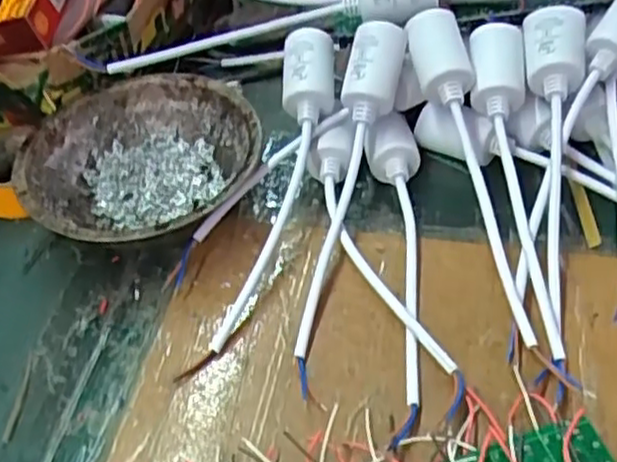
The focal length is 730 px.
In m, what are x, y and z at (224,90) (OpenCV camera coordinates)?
(-0.047, -0.078, 0.408)

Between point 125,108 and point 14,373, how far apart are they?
0.167 m

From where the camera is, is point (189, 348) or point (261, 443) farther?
point (189, 348)

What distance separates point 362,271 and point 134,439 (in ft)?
0.423

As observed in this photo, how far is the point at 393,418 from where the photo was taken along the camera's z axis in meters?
0.302

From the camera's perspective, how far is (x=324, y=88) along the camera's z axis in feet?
1.264

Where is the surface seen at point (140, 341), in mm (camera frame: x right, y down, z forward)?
(-79, 52, 343)

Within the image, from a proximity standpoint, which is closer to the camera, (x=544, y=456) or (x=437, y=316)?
(x=544, y=456)

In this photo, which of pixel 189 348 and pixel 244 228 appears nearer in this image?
pixel 189 348

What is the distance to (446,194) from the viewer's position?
401 millimetres

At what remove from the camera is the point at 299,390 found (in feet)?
1.028

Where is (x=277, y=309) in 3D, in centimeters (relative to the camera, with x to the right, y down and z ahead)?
(-1.5, 3.8, 34.8)

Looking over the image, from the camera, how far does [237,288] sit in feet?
1.173

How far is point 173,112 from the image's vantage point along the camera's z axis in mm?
428

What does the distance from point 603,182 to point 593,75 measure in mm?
55

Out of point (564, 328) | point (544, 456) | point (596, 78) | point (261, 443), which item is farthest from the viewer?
point (596, 78)

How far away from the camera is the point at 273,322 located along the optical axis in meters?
0.342

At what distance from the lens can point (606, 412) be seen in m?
0.299

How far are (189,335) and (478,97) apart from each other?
19.3cm

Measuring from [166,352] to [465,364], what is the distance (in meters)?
0.135

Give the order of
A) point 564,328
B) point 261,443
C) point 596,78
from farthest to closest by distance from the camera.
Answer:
point 596,78 > point 564,328 > point 261,443

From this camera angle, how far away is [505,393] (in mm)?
308

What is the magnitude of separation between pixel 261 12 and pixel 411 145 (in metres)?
0.166
